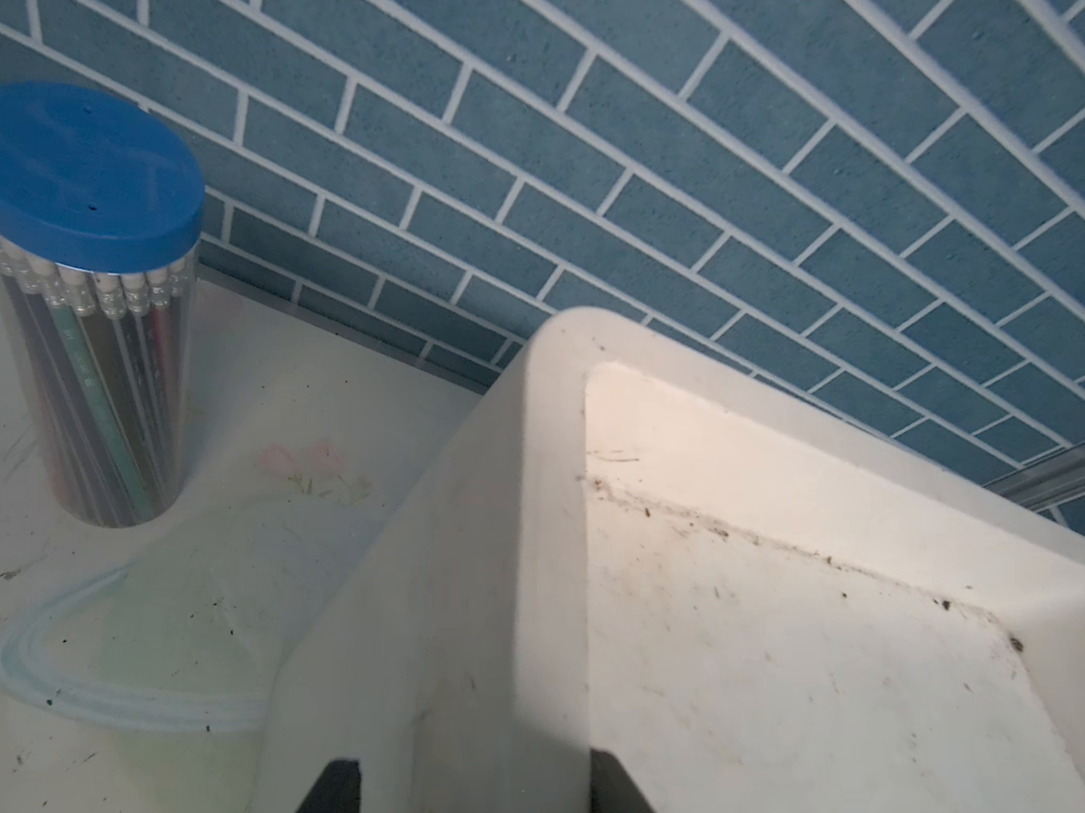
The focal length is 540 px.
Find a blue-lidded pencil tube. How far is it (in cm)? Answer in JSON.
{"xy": [83, 183], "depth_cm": 17.2}
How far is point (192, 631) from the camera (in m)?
0.306
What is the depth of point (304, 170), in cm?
38.2
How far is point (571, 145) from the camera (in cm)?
35.4
